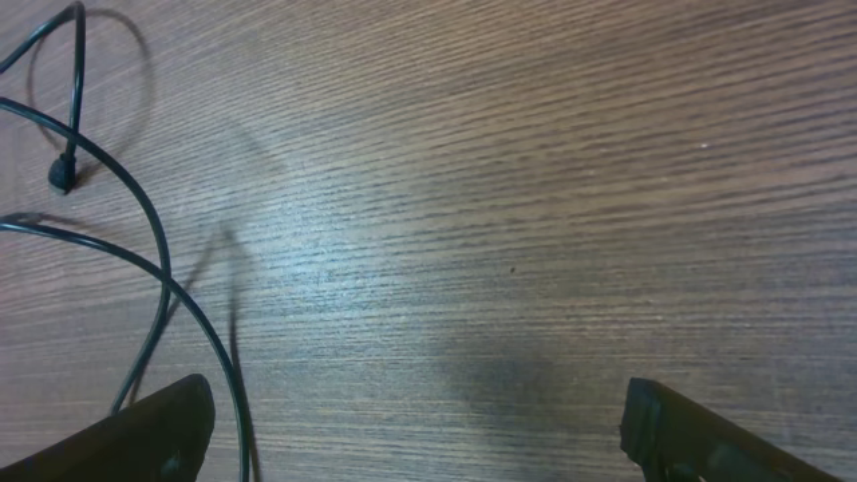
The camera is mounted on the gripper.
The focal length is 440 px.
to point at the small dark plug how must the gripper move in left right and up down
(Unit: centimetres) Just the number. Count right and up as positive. -18.1, 1.2
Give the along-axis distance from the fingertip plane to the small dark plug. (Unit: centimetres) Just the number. 13.4
